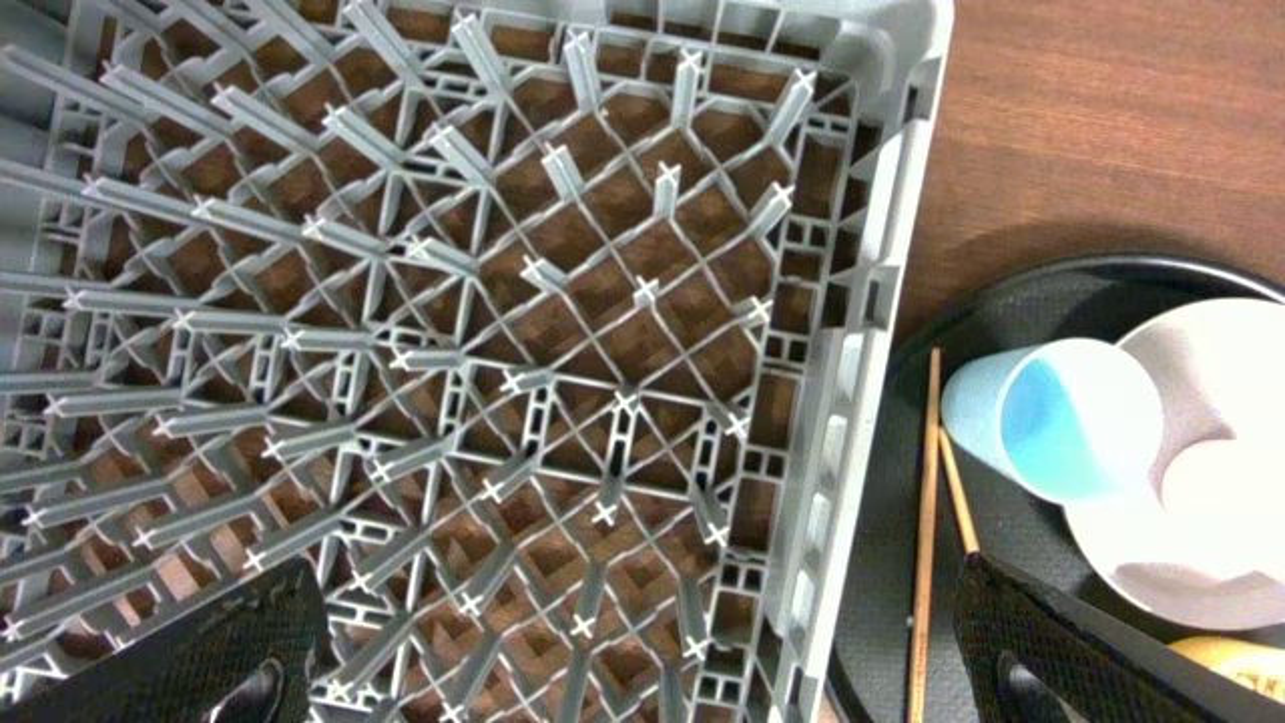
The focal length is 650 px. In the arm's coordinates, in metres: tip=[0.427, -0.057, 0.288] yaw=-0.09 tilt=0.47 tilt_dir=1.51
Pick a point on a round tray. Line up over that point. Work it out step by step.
Round tray: pixel (1087, 298)
Where the gripper would land: (650, 428)
Error right in the image ≈ 0.258 m
Error up in the image ≈ 0.080 m
Image right, in the arm's axes = (cos(yaw), sin(yaw)) = (cos(-0.09), sin(-0.09)) = (0.996, -0.090)
Image up, in the arm's axes = (-sin(yaw), cos(yaw)) = (0.090, 0.996)
Move = error right × image right + error up × image up = 0.258 × (0.996, -0.090) + 0.080 × (0.090, 0.996) = (0.264, 0.056) m
Goal = tip + move = (0.427, -0.057) + (0.264, 0.056) = (0.691, -0.001) m
Length of the move = √(0.264² + 0.056²) = 0.270 m
Lined up to begin with (within 0.02 m)? 0.270 ≥ 0.02, so no
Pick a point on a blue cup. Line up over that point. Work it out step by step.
Blue cup: pixel (1051, 408)
Where the gripper would land: (650, 428)
Error right in the image ≈ 0.219 m
Error up in the image ≈ 0.016 m
Image right, in the arm's axes = (cos(yaw), sin(yaw)) = (cos(-0.09), sin(-0.09)) = (0.996, -0.090)
Image up, in the arm's axes = (-sin(yaw), cos(yaw)) = (0.090, 0.996)
Move = error right × image right + error up × image up = 0.219 × (0.996, -0.090) + 0.016 × (0.090, 0.996) = (0.220, -0.004) m
Goal = tip + move = (0.427, -0.057) + (0.220, -0.004) = (0.647, -0.061) m
Length of the move = √(0.220² + (-0.004)²) = 0.220 m
Lined up to begin with (within 0.02 m)? 0.220 ≥ 0.02, so no
